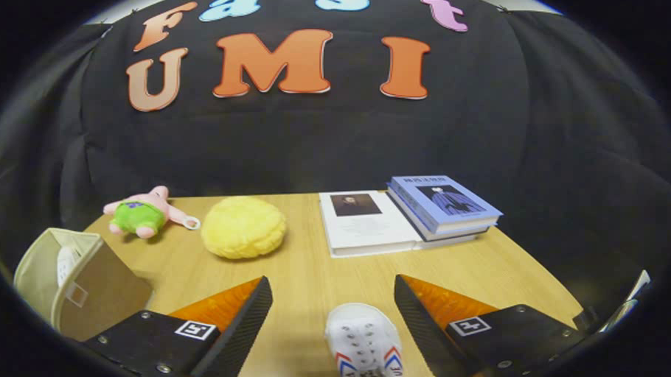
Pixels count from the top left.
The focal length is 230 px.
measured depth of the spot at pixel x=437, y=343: 7.4 centimeters.
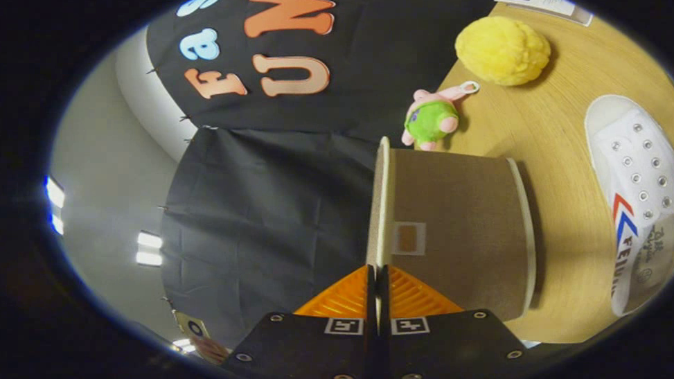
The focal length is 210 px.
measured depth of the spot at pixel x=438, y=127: 39.3 centimeters.
